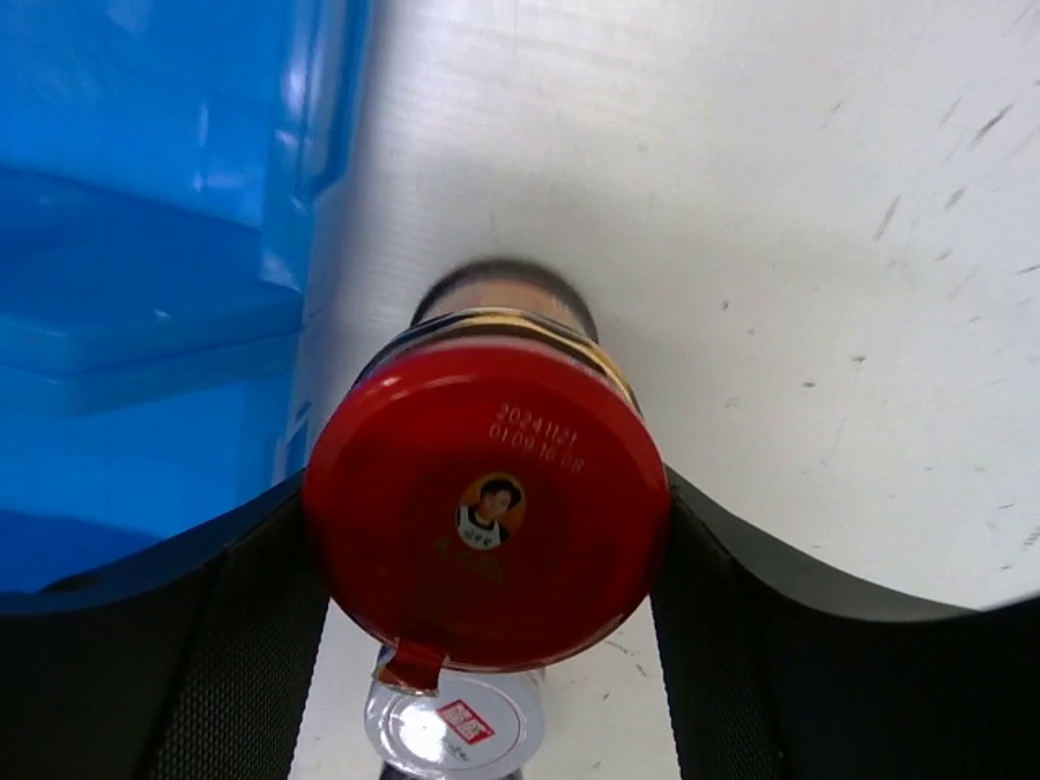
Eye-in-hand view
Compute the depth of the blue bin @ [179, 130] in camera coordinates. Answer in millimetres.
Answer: about 220 millimetres
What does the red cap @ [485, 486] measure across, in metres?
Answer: about 0.065 metres
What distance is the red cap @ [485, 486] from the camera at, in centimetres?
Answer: about 11.3 centimetres
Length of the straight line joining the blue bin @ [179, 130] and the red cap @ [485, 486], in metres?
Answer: about 0.189 metres
